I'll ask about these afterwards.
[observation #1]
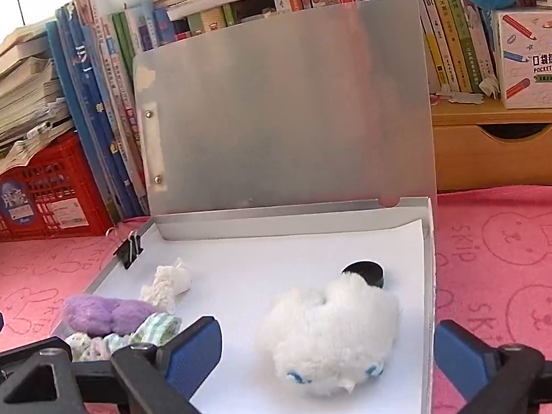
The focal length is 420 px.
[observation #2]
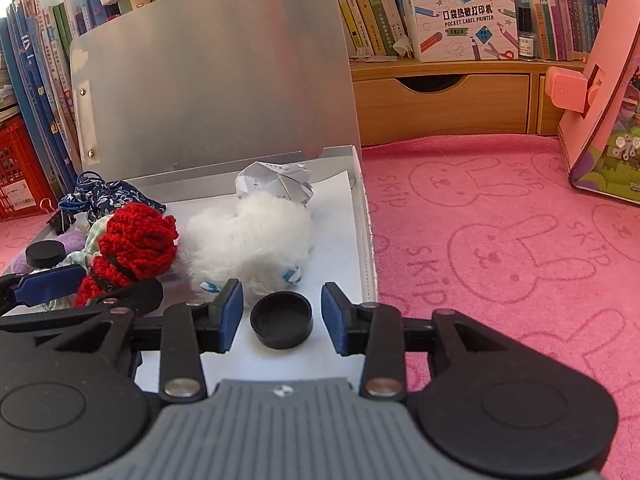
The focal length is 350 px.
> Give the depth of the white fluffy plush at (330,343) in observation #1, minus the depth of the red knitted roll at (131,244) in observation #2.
2.1 in.
